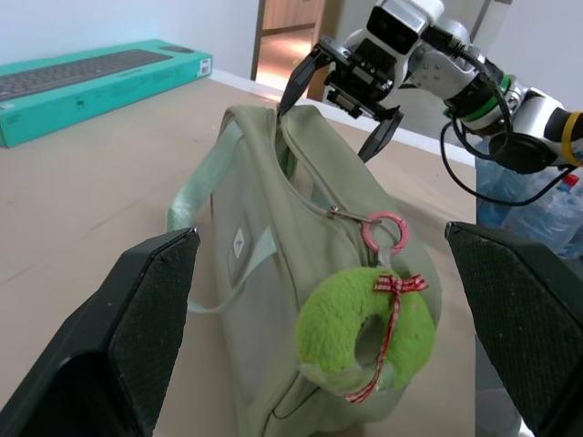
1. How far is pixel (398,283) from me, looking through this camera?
15.7 centimeters
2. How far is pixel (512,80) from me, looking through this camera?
37.1 centimeters
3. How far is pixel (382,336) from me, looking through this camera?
15.3 centimeters
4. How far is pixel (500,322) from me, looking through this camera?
7.7 centimeters
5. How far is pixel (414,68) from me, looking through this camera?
36.0 centimeters
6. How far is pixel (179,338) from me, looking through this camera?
8.4 centimeters
